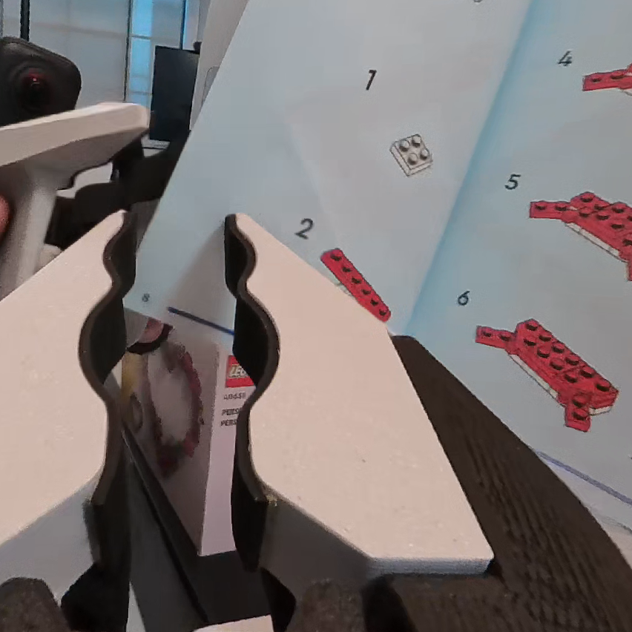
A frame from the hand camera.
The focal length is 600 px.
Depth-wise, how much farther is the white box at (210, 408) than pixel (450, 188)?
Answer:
15.1 cm
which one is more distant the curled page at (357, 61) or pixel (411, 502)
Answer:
the curled page at (357, 61)
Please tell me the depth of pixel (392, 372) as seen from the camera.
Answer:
9.4 cm
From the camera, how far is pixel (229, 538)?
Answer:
38.1 cm
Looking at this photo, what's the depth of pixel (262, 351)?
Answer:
10.0 cm
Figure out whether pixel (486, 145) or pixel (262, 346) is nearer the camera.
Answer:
pixel (262, 346)
